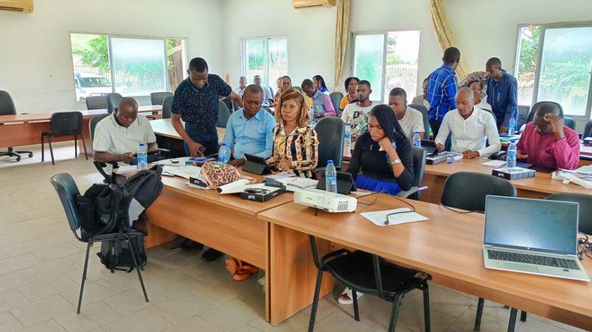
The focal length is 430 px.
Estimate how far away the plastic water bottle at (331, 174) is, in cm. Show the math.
Edges: (330, 160), (331, 192)
Real size ≈ 19.8 cm
Apparent size = √((331 − 330)² + (192 − 160)²) = 32 px
Distance from the camera = focal length × real size ÷ apparent size = 430 × 19.8 ÷ 32 = 266.1 cm
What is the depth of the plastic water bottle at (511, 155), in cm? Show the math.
Edges: (513, 140), (510, 167)
Real size ≈ 21.4 cm
Apparent size = √((513 − 510)² + (167 − 140)²) = 27 px
Distance from the camera = focal length × real size ÷ apparent size = 430 × 21.4 ÷ 27 = 340.8 cm
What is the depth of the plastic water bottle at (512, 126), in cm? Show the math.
Edges: (513, 117), (511, 136)
Real size ≈ 22.6 cm
Apparent size = √((513 − 511)² + (136 − 117)²) = 19 px
Distance from the camera = focal length × real size ÷ apparent size = 430 × 22.6 ÷ 19 = 511.5 cm
